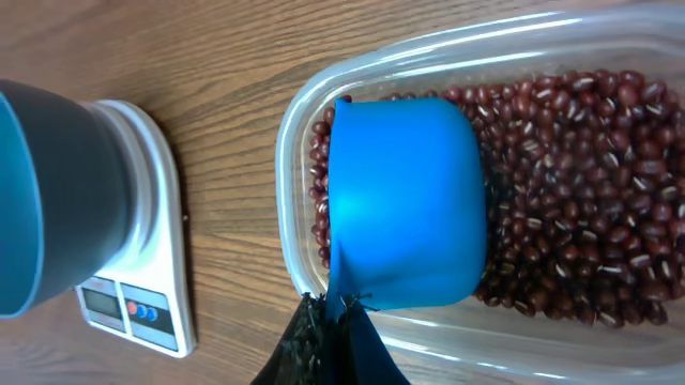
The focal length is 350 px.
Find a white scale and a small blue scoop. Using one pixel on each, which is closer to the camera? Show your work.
White scale: at (134, 303), depth ≈ 30.8 cm
Small blue scoop: at (405, 175), depth ≈ 11.1 cm
Comparison: 11.1 < 30.8
Closer: small blue scoop
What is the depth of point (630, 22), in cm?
9.5
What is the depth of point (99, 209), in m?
0.23
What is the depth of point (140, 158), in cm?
26.0
